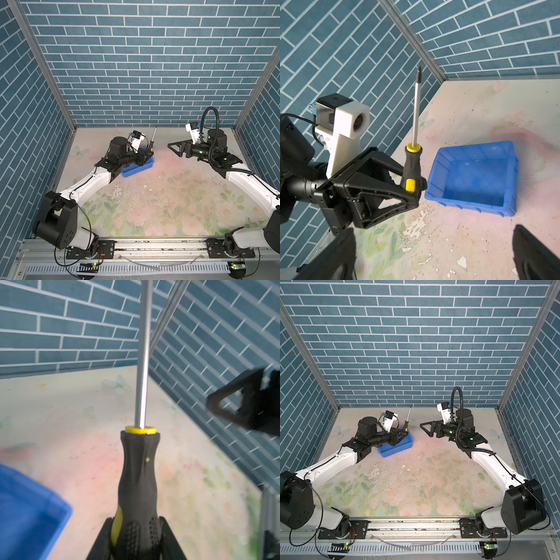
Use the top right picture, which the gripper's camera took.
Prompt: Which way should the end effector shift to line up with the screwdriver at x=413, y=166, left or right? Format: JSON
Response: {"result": "left"}

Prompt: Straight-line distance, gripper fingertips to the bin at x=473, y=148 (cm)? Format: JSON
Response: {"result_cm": 34.6}

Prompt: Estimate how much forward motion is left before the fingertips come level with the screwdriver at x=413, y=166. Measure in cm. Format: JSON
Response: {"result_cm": 10.4}

